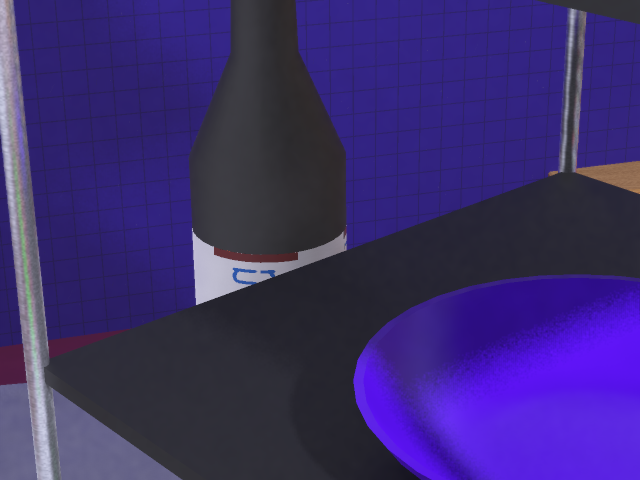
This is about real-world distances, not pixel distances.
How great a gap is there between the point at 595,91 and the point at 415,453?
279.6 centimetres

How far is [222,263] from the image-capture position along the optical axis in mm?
670

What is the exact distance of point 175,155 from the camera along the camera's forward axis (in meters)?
2.894

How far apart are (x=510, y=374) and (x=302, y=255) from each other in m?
0.210

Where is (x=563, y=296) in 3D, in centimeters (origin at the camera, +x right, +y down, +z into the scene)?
(8.4, 2.0, 48.7)

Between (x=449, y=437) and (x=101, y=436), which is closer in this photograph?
(x=449, y=437)

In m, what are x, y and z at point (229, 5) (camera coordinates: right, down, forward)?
(-0.180, -0.467, 2.806)

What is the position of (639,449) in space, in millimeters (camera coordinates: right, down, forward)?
(98, 64, 433)

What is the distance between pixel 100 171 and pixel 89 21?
311 mm

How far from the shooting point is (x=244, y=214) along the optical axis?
0.654 metres

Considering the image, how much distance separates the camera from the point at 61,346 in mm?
2943

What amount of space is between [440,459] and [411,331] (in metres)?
0.054

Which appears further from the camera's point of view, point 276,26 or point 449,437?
point 276,26

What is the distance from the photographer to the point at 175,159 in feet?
9.506

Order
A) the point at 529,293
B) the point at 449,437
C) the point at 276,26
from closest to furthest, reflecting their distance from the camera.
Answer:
the point at 449,437 < the point at 529,293 < the point at 276,26

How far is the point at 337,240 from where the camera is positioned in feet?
2.229

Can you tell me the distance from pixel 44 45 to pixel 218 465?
94.16 inches

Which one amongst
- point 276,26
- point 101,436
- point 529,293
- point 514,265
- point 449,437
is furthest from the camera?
point 101,436

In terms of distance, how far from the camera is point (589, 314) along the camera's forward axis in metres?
0.485

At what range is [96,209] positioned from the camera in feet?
9.481

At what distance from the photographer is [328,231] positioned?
671 millimetres

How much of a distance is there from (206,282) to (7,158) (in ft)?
0.753

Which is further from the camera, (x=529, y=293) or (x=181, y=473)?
(x=529, y=293)
